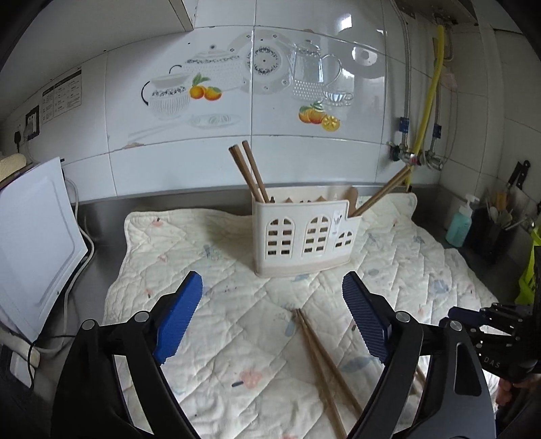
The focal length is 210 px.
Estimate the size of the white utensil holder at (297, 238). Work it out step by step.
Actual size ≈ 15.6 cm
Edge pixels: (305, 186), (308, 272)
Size in pixels = sqrt((308 - 305)^2 + (272 - 186)^2) = 86 px
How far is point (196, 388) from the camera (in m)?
0.172
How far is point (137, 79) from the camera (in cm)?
29.1
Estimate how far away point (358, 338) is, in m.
0.243
